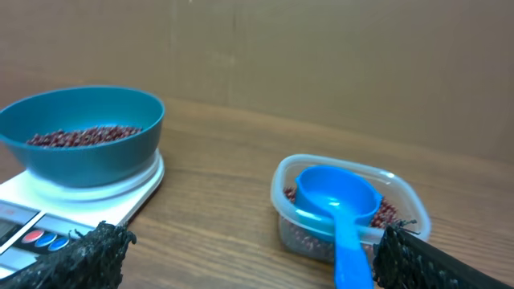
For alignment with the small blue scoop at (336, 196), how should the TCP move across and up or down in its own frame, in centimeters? 9.8 right / 12.0 down
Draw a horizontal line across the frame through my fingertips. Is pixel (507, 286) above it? no
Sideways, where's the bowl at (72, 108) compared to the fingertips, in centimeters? 25.1 left
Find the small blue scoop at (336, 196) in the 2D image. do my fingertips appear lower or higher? lower
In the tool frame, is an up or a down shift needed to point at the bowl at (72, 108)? down
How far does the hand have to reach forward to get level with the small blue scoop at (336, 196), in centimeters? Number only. 19.2
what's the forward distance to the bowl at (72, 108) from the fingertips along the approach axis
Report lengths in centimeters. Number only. 26.7
